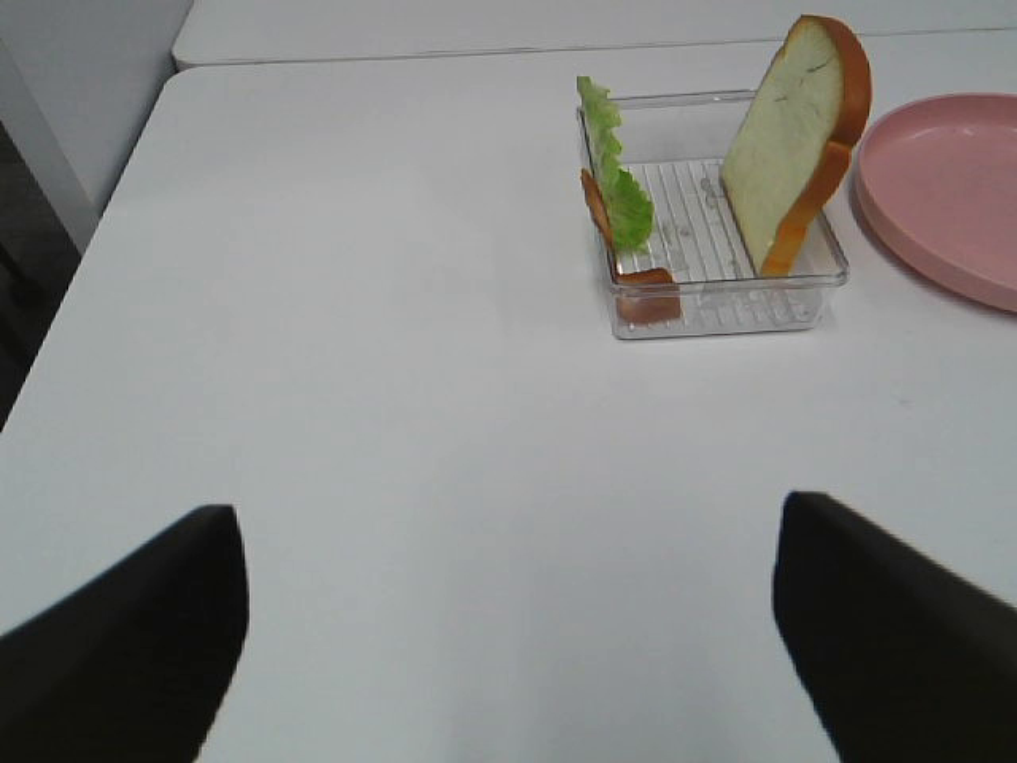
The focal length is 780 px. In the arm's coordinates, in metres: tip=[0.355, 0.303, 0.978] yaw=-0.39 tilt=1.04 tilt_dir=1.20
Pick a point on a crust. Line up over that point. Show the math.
Crust: at (855, 102)
Spot straight below the gripper: below the picture
Offset right in the picture ≈ 0.183 m
Offset up in the picture ≈ 0.310 m
Picture right, in the arm's axes = (cos(yaw), sin(yaw)) = (cos(-0.39), sin(-0.39)) = (0.925, -0.380)
Picture up, in the arm's axes = (-sin(yaw), cos(yaw)) = (0.380, 0.925)
Move = offset right · picture right + offset up · picture up = 0.183 · (0.925, -0.380) + 0.310 · (0.380, 0.925) = (0.287, 0.217) m
Target = tip + move = (0.355, 0.303) + (0.287, 0.217) = (0.642, 0.520) m
Distance to move = √(0.287² + 0.217²) = 0.360 m
Lined up before the move (within 0.02 m)? 0.360 ≥ 0.02, so no
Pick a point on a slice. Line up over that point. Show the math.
Slice: at (788, 154)
Spot straight below the gripper: below the picture
Offset right in the picture ≈ 0.165 m
Offset up in the picture ≈ 0.329 m
Picture right, in the arm's axes = (cos(yaw), sin(yaw)) = (cos(-0.39), sin(-0.39)) = (0.925, -0.380)
Picture up, in the arm's axes = (-sin(yaw), cos(yaw)) = (0.380, 0.925)
Move = offset right · picture right + offset up · picture up = 0.165 · (0.925, -0.380) + 0.329 · (0.380, 0.925) = (0.278, 0.242) m
Target = tip + move = (0.355, 0.303) + (0.278, 0.242) = (0.633, 0.545) m
Distance to move = √(0.278² + 0.242²) = 0.369 m
Lined up before the move (within 0.02 m)? 0.369 ≥ 0.02, so no
